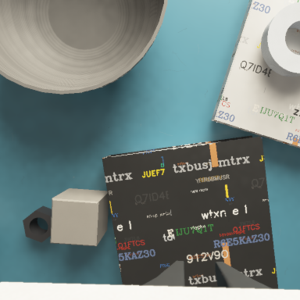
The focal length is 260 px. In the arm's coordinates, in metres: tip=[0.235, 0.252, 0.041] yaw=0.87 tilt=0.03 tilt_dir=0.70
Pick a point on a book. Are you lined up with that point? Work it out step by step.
Book: at (192, 211)
Spot straight below the gripper: (185, 194)
Gap right in the image: about 0.007 m
Gap up in the image: about -0.018 m
Image right, in the arm's axes = (cos(yaw), sin(yaw)) = (cos(0.87), sin(0.87)) = (0.645, 0.764)
Image up, in the arm's axes = (-sin(yaw), cos(yaw)) = (-0.764, 0.645)
Move = gap right * image right + gap up * image up = 0.007 * (0.645, 0.764) + (-0.018) * (-0.764, 0.645) = (0.018, -0.006) m
New position = tip + move = (0.235, 0.252) + (0.018, -0.006) = (0.253, 0.246) m
Length of the move = sqrt(0.018^2 + (-0.006)^2) = 0.019 m
Lined up (within 0.02 m)? 0.019 < 0.02, so yes
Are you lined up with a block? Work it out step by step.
Block: at (79, 217)
Spot straight below the gripper: (185, 194)
Gap right in the image: about -0.106 m
Gap up in the image: about -0.020 m
Image right, in the arm's axes = (cos(yaw), sin(yaw)) = (cos(0.87), sin(0.87)) = (0.645, 0.764)
Image up, in the arm's axes = (-sin(yaw), cos(yaw)) = (-0.764, 0.645)
Move = gap right * image right + gap up * image up = -0.106 * (0.645, 0.764) + (-0.020) * (-0.764, 0.645) = (-0.053, -0.094) m
New position = tip + move = (0.235, 0.252) + (-0.053, -0.094) = (0.182, 0.158) m
Length of the move = sqrt((-0.053)^2 + (-0.094)^2) = 0.108 m
Lined up (within 0.02 m)? 0.108 >= 0.02, so no
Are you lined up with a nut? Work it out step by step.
Nut: at (34, 226)
Spot straight below the gripper: (185, 194)
Gap right in the image: about -0.171 m
Gap up in the image: about -0.044 m
Image right, in the arm's axes = (cos(yaw), sin(yaw)) = (cos(0.87), sin(0.87)) = (0.645, 0.764)
Image up, in the arm's axes = (-sin(yaw), cos(yaw)) = (-0.764, 0.645)
Move = gap right * image right + gap up * image up = -0.171 * (0.645, 0.764) + (-0.044) * (-0.764, 0.645) = (-0.077, -0.159) m
New position = tip + move = (0.235, 0.252) + (-0.077, -0.159) = (0.158, 0.093) m
Length of the move = sqrt((-0.077)^2 + (-0.159)^2) = 0.177 m
Lined up (within 0.02 m)? 0.177 >= 0.02, so no
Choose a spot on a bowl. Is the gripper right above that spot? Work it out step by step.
Bowl: at (65, 40)
Spot straight below the gripper: (185, 194)
Gap right in the image: about -0.132 m
Gap up in the image: about 0.162 m
Image right, in the arm's axes = (cos(yaw), sin(yaw)) = (cos(0.87), sin(0.87)) = (0.645, 0.764)
Image up, in the arm's axes = (-sin(yaw), cos(yaw)) = (-0.764, 0.645)
Move = gap right * image right + gap up * image up = -0.132 * (0.645, 0.764) + 0.162 * (-0.764, 0.645) = (-0.209, 0.004) m
New position = tip + move = (0.235, 0.252) + (-0.209, 0.004) = (0.026, 0.256) m
Length of the move = sqrt((-0.209)^2 + 0.004^2) = 0.209 m
Lined up (within 0.02 m)? 0.209 >= 0.02, so no
